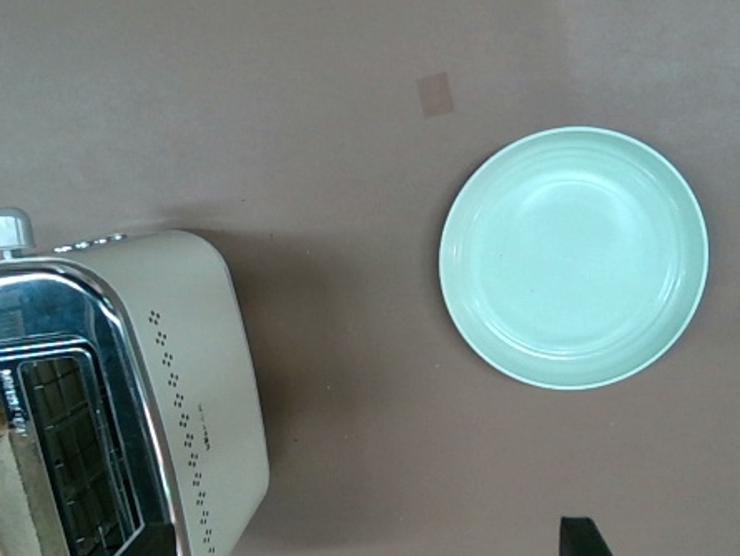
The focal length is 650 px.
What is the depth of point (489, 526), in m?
0.56
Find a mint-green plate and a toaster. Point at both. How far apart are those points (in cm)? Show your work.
Mint-green plate: at (572, 250), depth ≈ 49.7 cm
Toaster: at (100, 348), depth ≈ 35.1 cm
Gap across the image ≈ 30.0 cm
Depth gap = 49.7 - 35.1 = 14.6 cm
Total distance = √(gap across the image² + depth gap²) = √(30.0² + 14.6²) = 33.4 cm
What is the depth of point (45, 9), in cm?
49.3
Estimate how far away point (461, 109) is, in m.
0.49
